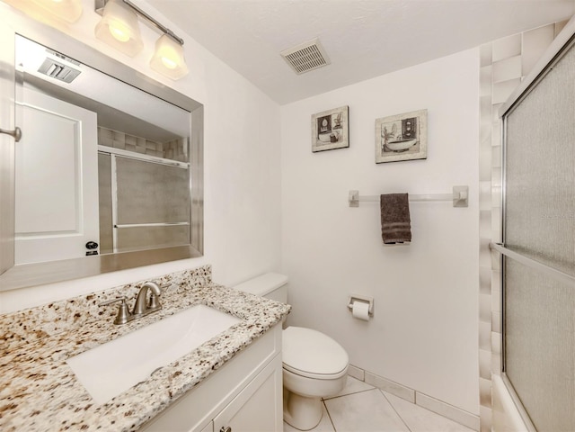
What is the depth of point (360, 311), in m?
1.538
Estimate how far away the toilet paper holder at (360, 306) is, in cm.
159.3
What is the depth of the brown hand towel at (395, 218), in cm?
139.8
